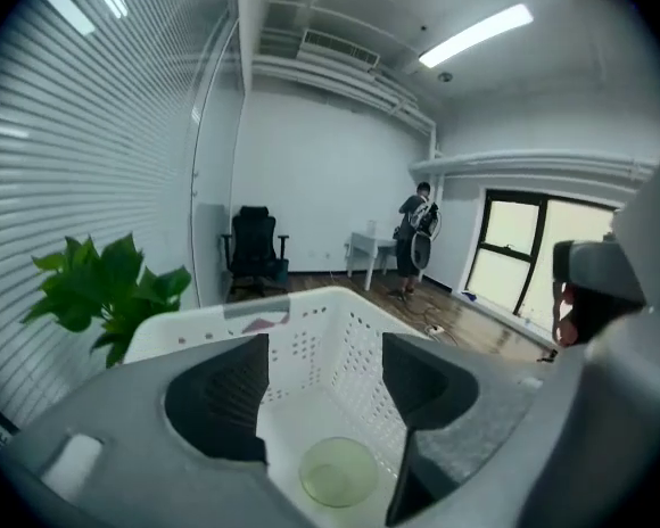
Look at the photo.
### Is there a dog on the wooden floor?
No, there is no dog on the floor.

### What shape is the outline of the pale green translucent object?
Round

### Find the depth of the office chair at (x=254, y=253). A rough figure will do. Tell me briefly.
Depth: 6 ft.

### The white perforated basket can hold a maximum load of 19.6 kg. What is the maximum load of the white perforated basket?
The basket's maximum load is 19.6 kg.

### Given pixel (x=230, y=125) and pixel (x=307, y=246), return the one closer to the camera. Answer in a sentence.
Pixel (x=230, y=125) is in front.

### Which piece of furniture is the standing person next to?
The standing person is next to a white table.

